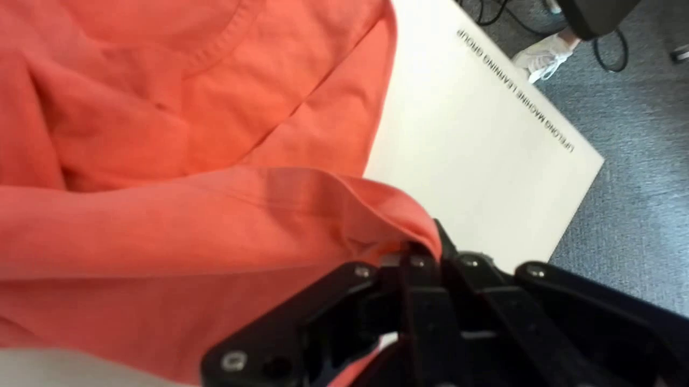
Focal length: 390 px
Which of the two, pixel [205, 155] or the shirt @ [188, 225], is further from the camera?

pixel [205, 155]

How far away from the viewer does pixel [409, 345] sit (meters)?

0.084 m

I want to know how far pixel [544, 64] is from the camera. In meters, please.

1.178 m

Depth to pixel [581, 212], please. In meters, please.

1.365 m

